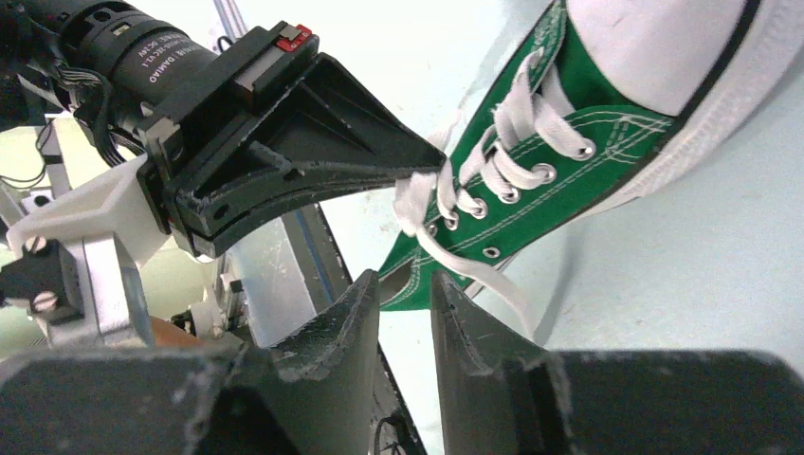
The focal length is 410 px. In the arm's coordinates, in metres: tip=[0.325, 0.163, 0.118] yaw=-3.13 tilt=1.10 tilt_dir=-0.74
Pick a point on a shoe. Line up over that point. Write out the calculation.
Shoe: at (629, 84)
Spot straight below the gripper: (584, 231)
Error right in the image ≈ 0.041 m
Error up in the image ≈ 0.067 m
Image right, in the arm's axes = (cos(yaw), sin(yaw)) = (cos(-3.13), sin(-3.13)) = (-1.000, -0.012)
Image up, in the arm's axes = (-sin(yaw), cos(yaw)) = (0.012, -1.000)
Move = error right * image right + error up * image up = 0.041 * (-1.000, -0.012) + 0.067 * (0.012, -1.000) = (-0.040, -0.067) m
Target = tip + move = (0.325, 0.163) + (-0.040, -0.067) = (0.285, 0.096) m
Length of the move = sqrt((-0.040)^2 + (-0.067)^2) = 0.078 m
Already lined up (within 0.02 m)? 0.078 >= 0.02, so no
